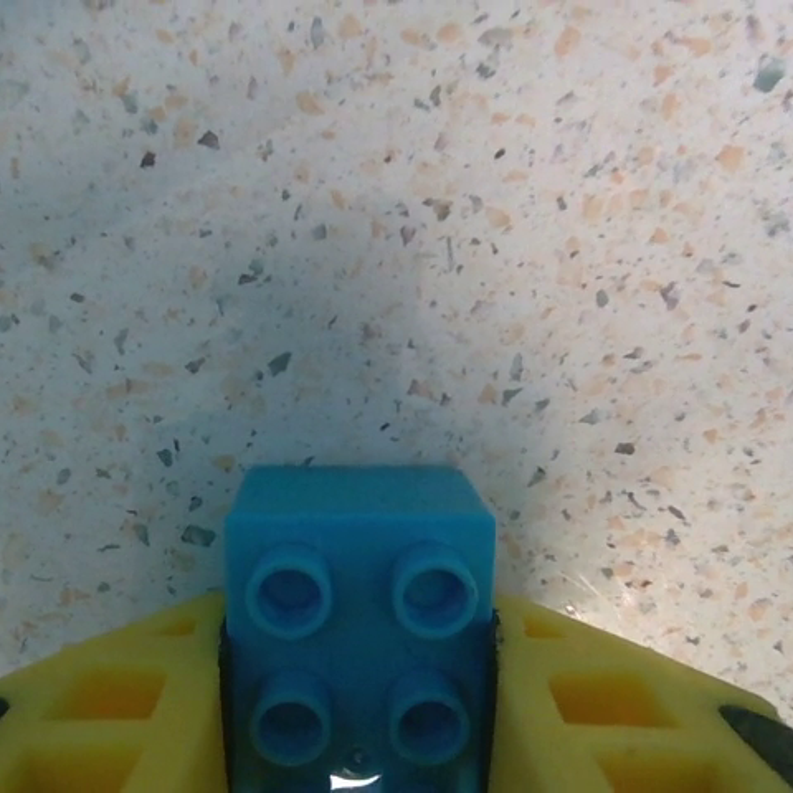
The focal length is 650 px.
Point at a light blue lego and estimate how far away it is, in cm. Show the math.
Location: (359, 656)
Opposite edges: (227, 630), (493, 630)
Size in pixels = 493 - 227 = 266 px
Physical size ≈ 3.2 cm
Depth = focal length · physical size / size in pixels = 650 · 3.2 / 266 = 7.8 cm
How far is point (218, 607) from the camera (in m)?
0.084
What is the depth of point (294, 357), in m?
0.091
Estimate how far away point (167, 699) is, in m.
0.063
